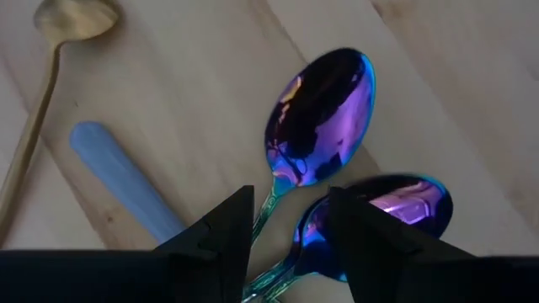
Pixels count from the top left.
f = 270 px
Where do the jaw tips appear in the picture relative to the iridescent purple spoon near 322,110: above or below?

Below.

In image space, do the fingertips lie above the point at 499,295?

Yes.

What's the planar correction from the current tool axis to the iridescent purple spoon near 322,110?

Right by 0.5 inches, up by 1.3 inches.

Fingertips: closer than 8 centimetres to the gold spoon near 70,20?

No.

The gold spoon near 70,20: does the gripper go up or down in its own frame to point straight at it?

Up.

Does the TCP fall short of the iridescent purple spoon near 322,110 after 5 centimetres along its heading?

No.

